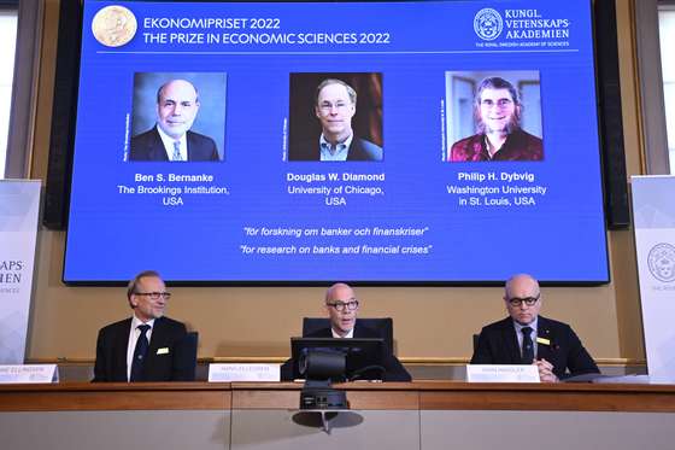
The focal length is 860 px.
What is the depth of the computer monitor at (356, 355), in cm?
349.0
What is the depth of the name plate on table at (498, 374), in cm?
334.0
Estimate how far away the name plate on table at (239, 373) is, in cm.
330.5
